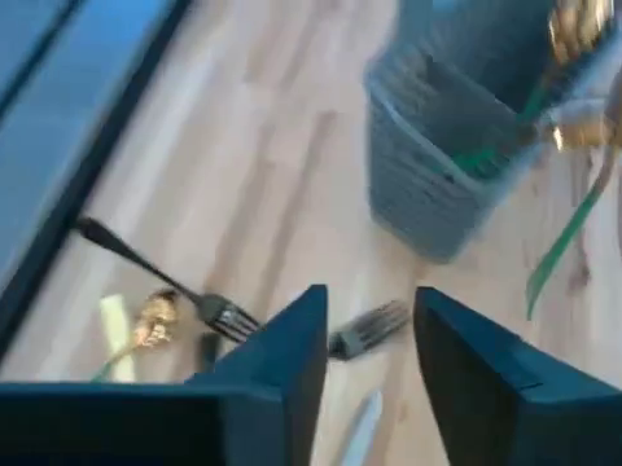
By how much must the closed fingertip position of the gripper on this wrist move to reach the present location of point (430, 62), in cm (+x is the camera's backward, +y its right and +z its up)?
(-15.1, 6.0, 12.7)

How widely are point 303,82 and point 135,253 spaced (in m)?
0.242

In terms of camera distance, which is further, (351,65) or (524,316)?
(351,65)

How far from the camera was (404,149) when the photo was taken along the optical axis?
0.851 feet

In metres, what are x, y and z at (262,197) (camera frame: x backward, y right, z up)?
(-0.400, -0.045, 0.034)

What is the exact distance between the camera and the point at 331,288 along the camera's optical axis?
0.359 metres

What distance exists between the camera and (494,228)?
36.3cm

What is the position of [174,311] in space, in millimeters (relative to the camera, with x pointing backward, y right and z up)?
(-366, -117, -67)

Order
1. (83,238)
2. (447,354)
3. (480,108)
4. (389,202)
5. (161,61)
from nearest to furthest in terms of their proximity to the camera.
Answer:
(447,354), (480,108), (389,202), (83,238), (161,61)

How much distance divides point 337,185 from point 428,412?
8.24 inches

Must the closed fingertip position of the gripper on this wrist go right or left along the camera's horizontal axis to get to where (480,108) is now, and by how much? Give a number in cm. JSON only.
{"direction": "right", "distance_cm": 9.5}

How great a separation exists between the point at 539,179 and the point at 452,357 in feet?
1.179

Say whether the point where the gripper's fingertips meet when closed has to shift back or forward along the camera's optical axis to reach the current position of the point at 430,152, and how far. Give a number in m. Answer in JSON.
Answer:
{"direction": "forward", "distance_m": 0.133}

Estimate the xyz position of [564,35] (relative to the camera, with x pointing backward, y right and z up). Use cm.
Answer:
(-29.2, 18.3, 14.3)

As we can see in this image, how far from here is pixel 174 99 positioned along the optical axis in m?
0.457

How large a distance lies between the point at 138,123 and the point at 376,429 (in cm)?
37.6

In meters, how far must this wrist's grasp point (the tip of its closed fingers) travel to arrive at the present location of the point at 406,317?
0.247

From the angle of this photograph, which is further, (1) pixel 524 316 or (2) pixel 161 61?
(2) pixel 161 61

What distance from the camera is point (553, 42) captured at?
300 millimetres

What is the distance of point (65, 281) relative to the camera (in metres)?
0.388

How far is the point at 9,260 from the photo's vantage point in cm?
40.7

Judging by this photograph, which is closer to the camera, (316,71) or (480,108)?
(480,108)

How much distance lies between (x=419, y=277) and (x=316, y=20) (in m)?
0.323

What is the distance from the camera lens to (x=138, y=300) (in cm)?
37.6

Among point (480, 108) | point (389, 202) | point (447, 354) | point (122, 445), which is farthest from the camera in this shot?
point (389, 202)

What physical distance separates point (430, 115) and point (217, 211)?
213mm

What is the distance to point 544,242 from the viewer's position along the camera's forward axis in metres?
0.352
